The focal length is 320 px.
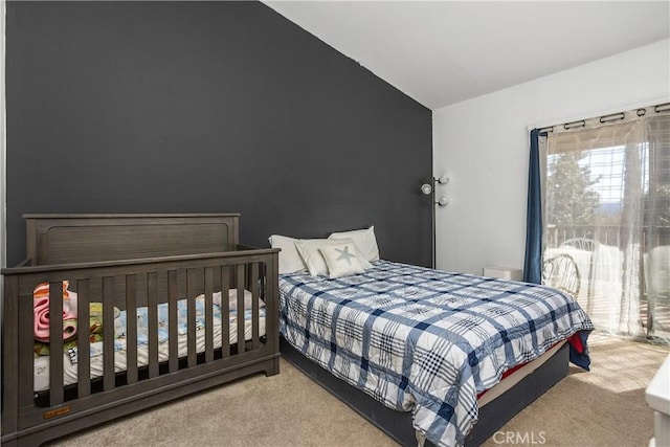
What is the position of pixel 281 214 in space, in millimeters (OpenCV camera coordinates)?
(-527, -92, 3154)

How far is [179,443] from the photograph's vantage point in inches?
60.8

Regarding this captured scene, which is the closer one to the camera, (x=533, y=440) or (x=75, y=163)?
(x=533, y=440)

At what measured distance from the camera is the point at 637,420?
1683mm

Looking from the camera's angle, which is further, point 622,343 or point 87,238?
point 622,343

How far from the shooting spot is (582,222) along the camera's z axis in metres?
3.11

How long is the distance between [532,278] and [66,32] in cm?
442

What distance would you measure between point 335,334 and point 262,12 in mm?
2943

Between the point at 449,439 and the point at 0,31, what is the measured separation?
10.6ft

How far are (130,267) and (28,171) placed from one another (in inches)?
42.9

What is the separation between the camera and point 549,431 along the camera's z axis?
160 centimetres

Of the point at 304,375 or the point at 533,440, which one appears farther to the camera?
the point at 304,375

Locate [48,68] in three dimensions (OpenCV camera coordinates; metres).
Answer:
(-1.87, -1.01, 2.11)

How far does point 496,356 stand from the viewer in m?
1.47

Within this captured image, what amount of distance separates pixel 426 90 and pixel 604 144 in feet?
6.35

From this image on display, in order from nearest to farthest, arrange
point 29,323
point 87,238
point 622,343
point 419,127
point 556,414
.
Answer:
point 29,323 < point 556,414 < point 87,238 < point 622,343 < point 419,127

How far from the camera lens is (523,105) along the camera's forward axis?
3.51 m

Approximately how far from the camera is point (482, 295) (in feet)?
6.70

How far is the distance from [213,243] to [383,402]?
69.7 inches

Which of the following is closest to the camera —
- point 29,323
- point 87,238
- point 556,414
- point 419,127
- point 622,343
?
point 29,323

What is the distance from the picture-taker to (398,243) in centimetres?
415

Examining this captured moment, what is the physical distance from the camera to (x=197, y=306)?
225 centimetres

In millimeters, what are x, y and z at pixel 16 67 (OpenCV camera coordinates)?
(-1989, -973, 2016)
